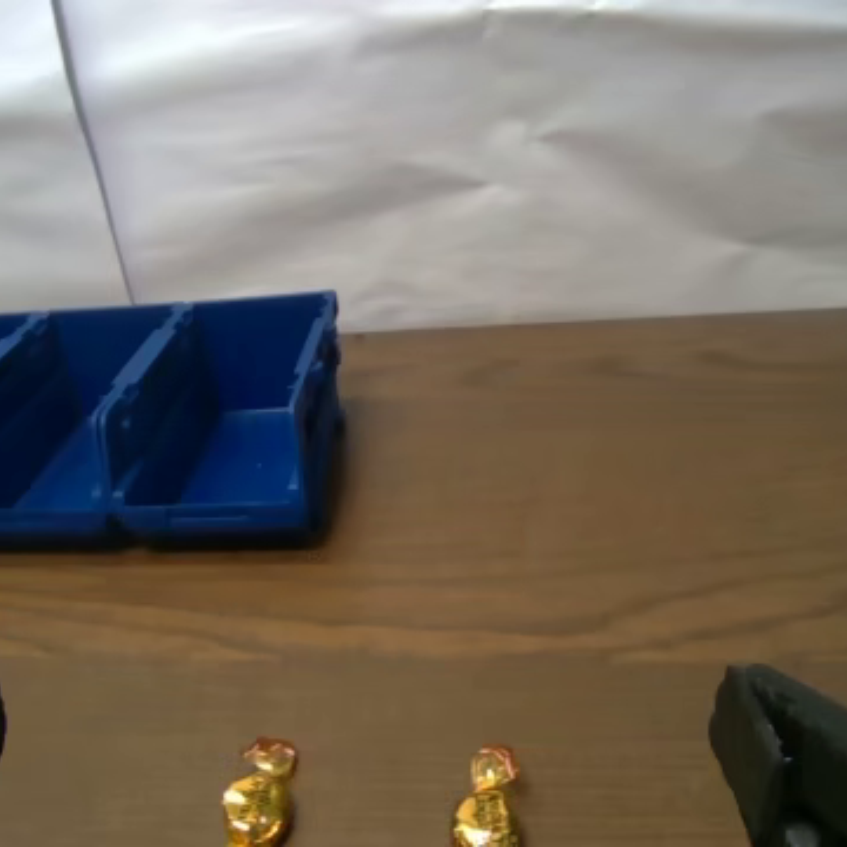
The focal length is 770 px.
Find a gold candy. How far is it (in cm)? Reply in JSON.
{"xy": [257, 798], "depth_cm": 26.2}
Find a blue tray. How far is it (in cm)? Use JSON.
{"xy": [142, 419], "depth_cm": 40.2}
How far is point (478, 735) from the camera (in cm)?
28.7
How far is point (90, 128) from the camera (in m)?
0.55
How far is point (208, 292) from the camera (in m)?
0.61
